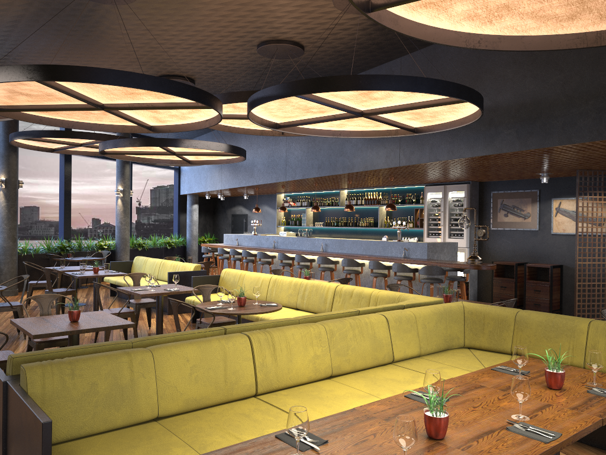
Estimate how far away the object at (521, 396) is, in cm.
266.0
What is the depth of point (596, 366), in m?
3.192
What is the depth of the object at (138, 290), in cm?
744.0
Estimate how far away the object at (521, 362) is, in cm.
332.8
